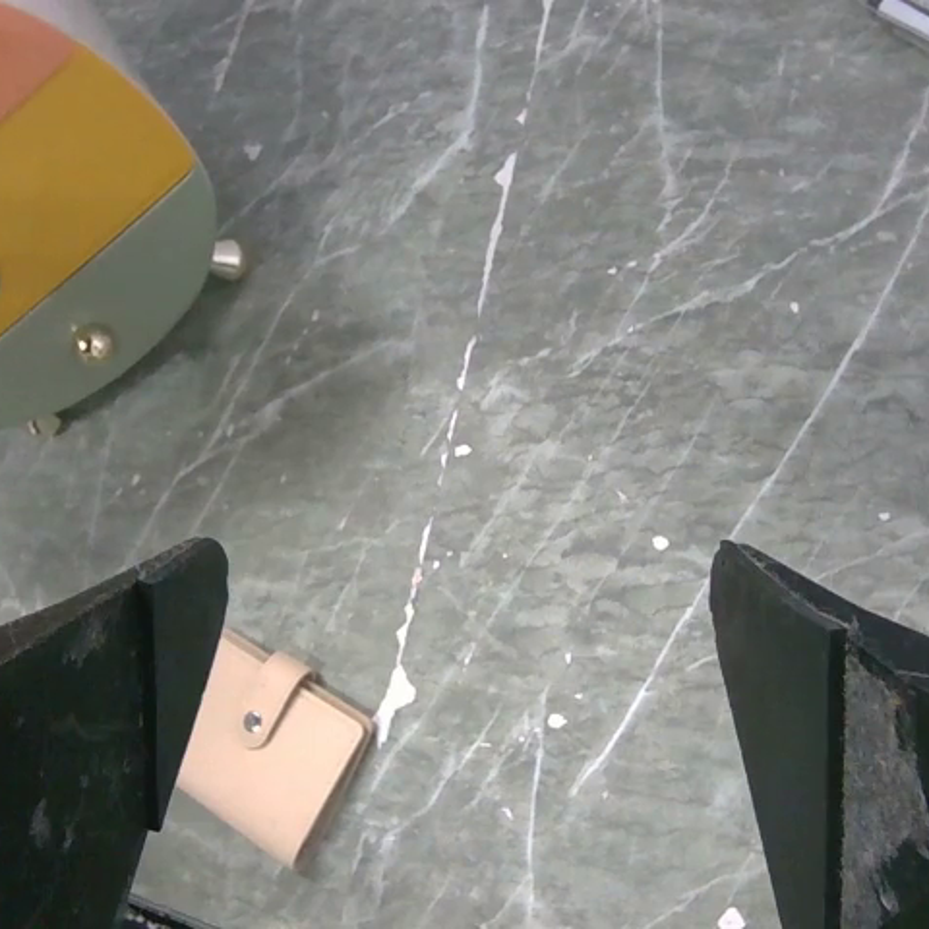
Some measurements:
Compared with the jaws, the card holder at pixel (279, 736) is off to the left.
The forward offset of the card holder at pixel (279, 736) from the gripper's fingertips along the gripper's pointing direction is 7.8 centimeters.
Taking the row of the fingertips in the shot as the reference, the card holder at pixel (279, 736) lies below it.
